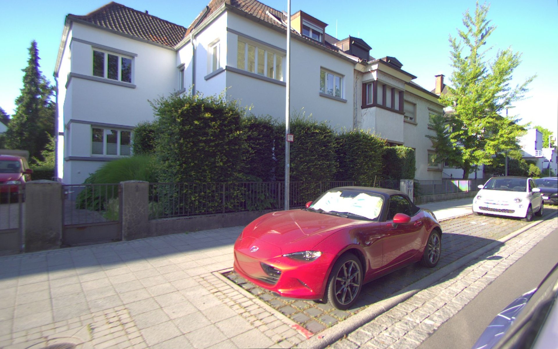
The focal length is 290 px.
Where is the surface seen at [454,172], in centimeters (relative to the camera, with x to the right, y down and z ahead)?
(2041, 15, 3291)

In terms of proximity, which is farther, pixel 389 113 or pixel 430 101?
pixel 430 101

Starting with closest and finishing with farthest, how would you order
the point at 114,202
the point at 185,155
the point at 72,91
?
the point at 114,202 → the point at 185,155 → the point at 72,91

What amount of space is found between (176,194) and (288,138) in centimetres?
333

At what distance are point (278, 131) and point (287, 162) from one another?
116 centimetres

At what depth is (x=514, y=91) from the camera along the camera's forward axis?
61.5 ft

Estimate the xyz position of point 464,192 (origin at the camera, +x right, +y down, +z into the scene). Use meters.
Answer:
(11.72, 1.26, 17.91)

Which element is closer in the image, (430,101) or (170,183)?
(170,183)

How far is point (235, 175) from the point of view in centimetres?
731

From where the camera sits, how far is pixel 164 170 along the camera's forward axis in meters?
6.85

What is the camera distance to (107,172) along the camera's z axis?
7.88 meters

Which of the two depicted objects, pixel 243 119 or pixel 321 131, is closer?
pixel 243 119

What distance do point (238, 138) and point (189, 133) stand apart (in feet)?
7.46

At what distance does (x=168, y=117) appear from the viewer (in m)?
6.64

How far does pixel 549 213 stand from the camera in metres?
11.6

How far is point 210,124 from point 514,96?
69.6ft

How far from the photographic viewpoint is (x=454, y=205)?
12.9m

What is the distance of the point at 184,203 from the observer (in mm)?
6563

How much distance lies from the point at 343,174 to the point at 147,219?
7.65 m

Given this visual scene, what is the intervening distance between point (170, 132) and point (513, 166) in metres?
33.8

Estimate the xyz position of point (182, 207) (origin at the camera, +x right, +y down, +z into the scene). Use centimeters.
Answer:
(-212, 80, 659)

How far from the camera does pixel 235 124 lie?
7.25 metres

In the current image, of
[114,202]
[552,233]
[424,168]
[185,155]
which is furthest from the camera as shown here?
[424,168]
